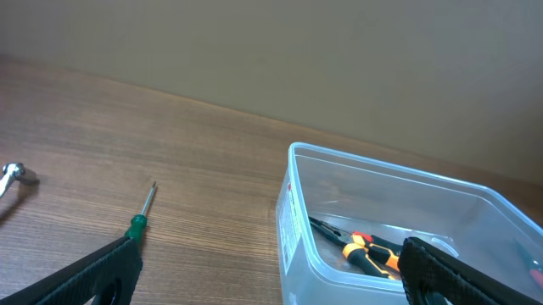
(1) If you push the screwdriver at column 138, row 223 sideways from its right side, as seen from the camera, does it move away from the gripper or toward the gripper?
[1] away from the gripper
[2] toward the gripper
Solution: [1]
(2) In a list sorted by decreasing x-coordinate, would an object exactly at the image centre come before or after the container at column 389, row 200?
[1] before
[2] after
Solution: [2]
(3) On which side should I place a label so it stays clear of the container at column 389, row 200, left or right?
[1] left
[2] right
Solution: [1]
